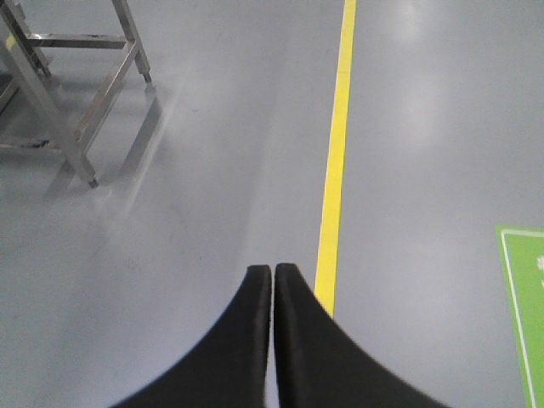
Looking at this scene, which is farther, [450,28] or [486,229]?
[450,28]

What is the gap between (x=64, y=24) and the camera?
2.115 meters

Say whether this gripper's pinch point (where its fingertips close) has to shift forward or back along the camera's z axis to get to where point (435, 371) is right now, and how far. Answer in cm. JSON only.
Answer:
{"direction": "forward", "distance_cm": 91.6}

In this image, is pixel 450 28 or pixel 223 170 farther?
pixel 450 28

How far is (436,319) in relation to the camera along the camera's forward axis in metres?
1.113

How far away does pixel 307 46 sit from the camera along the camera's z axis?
1.882 m

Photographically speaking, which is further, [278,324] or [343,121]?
[343,121]

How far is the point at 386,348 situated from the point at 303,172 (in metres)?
0.618

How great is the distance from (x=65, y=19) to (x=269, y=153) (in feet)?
4.610

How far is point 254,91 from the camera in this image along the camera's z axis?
1.715 m

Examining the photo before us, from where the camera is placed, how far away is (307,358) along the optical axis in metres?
0.072

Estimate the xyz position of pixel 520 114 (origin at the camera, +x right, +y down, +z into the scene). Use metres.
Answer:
(0.920, -0.274, 1.558)

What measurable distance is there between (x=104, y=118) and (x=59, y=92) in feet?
1.014

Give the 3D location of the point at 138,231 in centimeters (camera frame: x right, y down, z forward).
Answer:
(-41.2, 13.4, 133.1)

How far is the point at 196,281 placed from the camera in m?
1.214

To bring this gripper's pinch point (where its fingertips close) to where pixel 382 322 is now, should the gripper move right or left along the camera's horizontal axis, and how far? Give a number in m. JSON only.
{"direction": "right", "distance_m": 0.297}

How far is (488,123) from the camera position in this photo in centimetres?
153.8

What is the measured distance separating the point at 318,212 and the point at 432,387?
0.567 meters

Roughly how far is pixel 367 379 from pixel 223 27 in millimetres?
2110

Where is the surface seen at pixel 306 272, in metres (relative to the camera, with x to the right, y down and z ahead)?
(0.105, 0.241, 1.213)

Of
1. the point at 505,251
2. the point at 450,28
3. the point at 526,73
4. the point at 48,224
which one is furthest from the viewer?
the point at 450,28

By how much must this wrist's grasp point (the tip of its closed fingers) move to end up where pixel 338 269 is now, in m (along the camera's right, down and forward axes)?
(0.198, 0.201, 1.093)

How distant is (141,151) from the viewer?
1.543m

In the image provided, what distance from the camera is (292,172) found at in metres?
1.445

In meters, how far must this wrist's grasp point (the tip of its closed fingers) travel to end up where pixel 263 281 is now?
0.017

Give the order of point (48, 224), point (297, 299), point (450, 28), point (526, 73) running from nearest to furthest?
1. point (297, 299)
2. point (48, 224)
3. point (526, 73)
4. point (450, 28)

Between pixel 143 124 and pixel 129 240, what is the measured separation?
0.518m
